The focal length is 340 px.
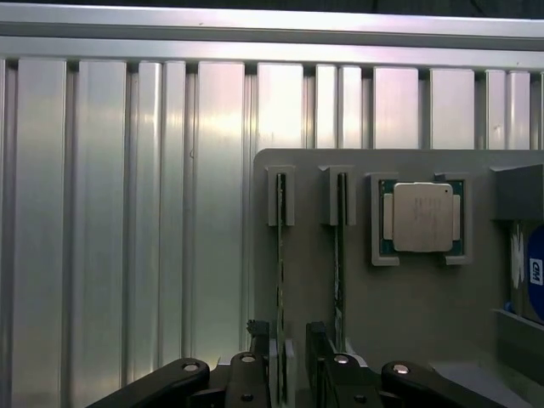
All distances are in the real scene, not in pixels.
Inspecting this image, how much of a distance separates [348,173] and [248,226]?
0.074m

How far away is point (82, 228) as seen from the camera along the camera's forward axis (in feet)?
0.723

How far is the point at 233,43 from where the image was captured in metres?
0.227

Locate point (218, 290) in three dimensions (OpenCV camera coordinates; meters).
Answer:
(-0.035, 0.055, 0.222)

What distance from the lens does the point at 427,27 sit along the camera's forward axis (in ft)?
0.757

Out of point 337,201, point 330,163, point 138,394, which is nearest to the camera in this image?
point 138,394

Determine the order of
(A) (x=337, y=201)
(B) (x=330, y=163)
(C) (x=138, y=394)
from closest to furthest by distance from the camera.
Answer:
(C) (x=138, y=394)
(A) (x=337, y=201)
(B) (x=330, y=163)

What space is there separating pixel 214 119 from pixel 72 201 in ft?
0.358

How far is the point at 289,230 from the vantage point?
0.709ft

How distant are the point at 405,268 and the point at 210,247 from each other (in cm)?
12.9

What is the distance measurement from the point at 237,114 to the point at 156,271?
0.388 feet

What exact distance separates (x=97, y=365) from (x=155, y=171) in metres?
0.134

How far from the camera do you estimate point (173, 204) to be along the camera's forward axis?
223mm

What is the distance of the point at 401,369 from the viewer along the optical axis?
0.326ft

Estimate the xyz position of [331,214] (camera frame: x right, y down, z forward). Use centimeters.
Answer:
(3.5, 0.4, 19.6)

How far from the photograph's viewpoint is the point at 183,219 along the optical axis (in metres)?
0.223

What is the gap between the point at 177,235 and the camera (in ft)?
0.731

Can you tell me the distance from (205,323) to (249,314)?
0.098 ft

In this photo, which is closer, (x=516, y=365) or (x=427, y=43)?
(x=516, y=365)

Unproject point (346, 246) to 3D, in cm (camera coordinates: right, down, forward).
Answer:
(4.8, 2.5, 21.6)

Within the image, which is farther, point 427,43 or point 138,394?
point 427,43

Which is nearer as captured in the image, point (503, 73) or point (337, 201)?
point (337, 201)

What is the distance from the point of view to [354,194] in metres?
0.196
